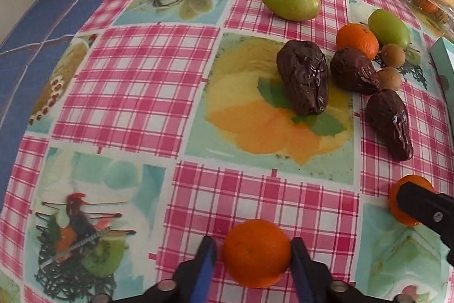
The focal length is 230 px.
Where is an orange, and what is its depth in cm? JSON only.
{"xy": [257, 250], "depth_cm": 10.3}
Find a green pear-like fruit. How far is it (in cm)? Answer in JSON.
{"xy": [292, 2], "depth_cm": 14.5}
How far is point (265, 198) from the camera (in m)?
0.136
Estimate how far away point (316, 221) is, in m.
0.135
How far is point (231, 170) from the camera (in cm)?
13.8
